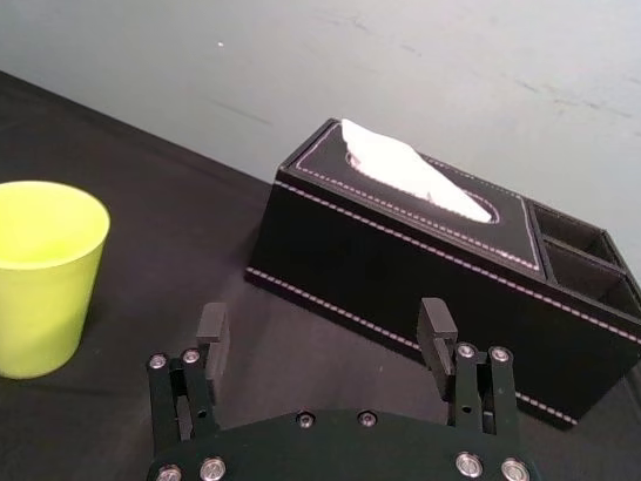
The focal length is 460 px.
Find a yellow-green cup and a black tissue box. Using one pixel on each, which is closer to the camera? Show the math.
Yellow-green cup: at (26, 271), depth ≈ 17.8 cm
Black tissue box: at (454, 258), depth ≈ 27.3 cm
Compare the depths: 17.8 < 27.3
Closer to the camera: yellow-green cup
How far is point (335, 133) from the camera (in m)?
0.36
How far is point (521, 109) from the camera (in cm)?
59.1
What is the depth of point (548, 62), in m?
0.56
